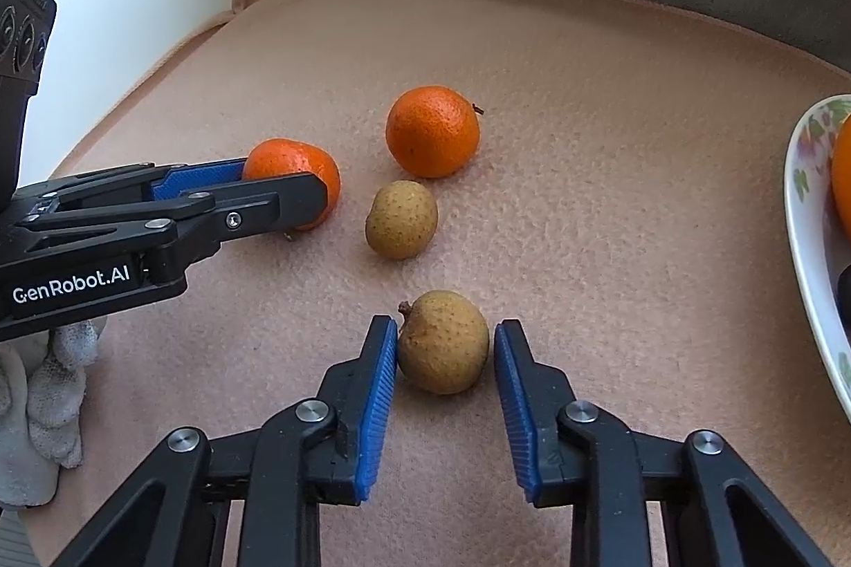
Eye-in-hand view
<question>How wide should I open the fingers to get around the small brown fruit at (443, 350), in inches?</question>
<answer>From the image, the width of the small brown fruit at (443, 350) is estimated at 1.0 in.</answer>
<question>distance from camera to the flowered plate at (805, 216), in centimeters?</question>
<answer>The flowered plate at (805, 216) is at a depth of 10.2 cm.</answer>
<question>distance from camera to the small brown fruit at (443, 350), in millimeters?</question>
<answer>The range from the camera to the small brown fruit at (443, 350) is 109 mm.</answer>
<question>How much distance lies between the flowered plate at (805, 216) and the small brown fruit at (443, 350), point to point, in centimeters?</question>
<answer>A string stretched from the flowered plate at (805, 216) to the small brown fruit at (443, 350) would measure 12.5 cm.</answer>
